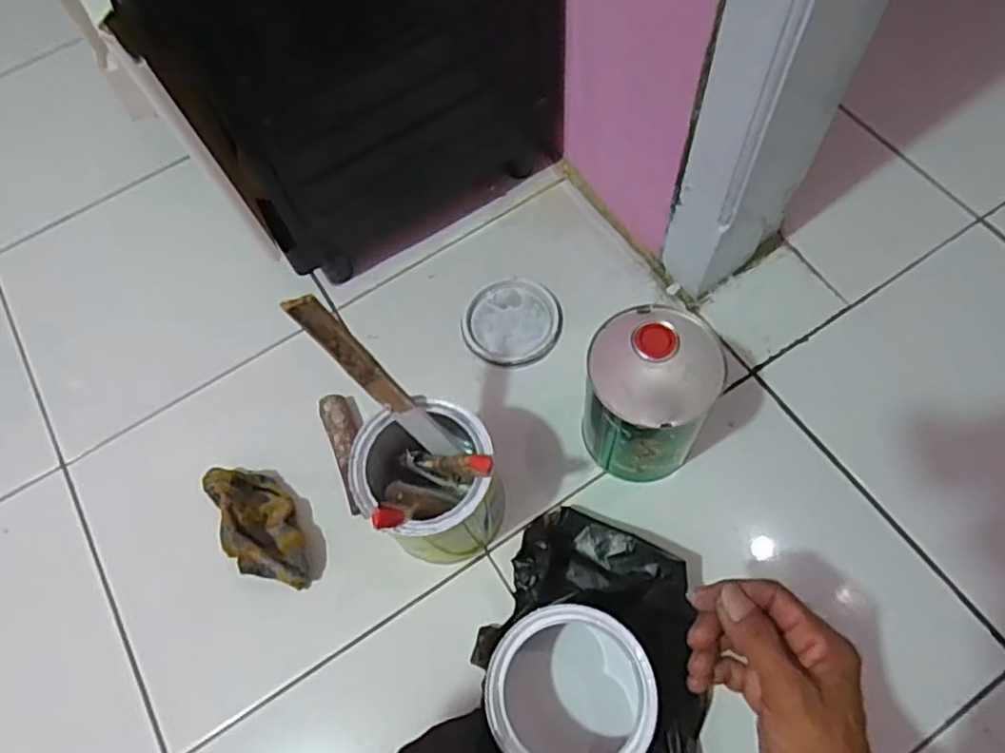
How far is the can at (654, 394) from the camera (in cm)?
53.9
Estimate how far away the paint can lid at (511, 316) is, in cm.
65.6
